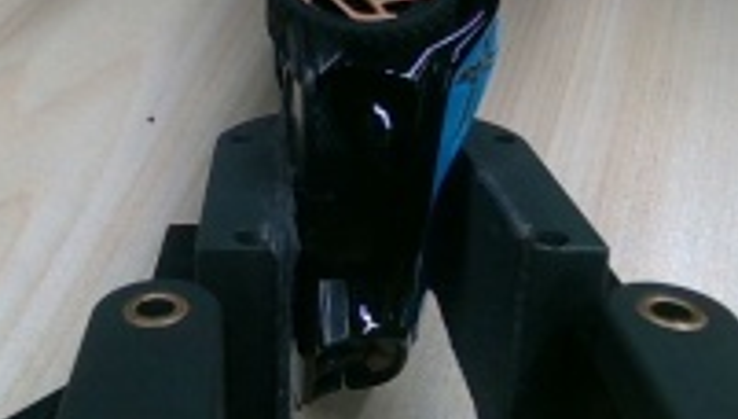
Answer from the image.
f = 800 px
i need the depth for pixel <681, 226>
Options: 0.155 m | 0.459 m | 0.319 m | 0.222 m
0.155 m
Identify whichever of pixel <229, 16> and pixel <313, 145> lies farther from the camera.
Options: pixel <313, 145> | pixel <229, 16>
pixel <229, 16>
What is the true 3D distance from pixel <137, 141> to pixel <313, 145>?
Options: 0.178 m | 0.091 m
0.091 m
